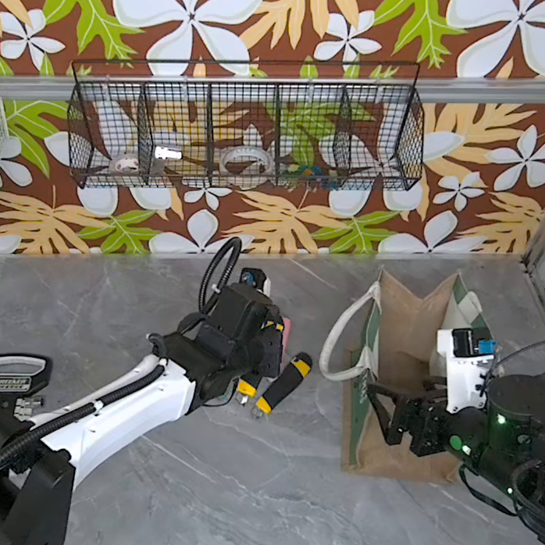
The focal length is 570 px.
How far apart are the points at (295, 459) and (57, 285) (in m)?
0.602
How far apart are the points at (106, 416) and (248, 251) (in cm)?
78.5
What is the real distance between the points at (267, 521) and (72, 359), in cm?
46.5
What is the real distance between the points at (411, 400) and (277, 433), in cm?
39.3
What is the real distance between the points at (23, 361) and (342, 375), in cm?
58.6
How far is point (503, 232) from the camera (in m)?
1.224
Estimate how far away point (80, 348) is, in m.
1.082
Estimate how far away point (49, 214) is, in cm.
118.3
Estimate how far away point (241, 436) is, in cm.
97.3
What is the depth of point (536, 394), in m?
0.520
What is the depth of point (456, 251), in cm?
125.8
